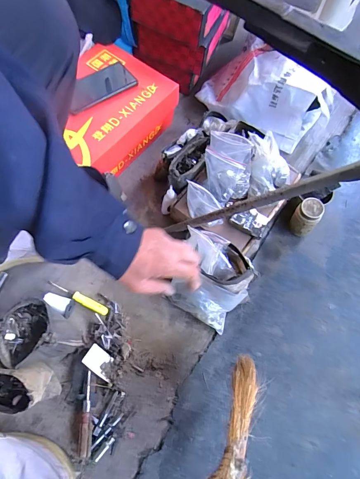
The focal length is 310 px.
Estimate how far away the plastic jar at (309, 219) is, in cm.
65.3
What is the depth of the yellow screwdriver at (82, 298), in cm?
59.7
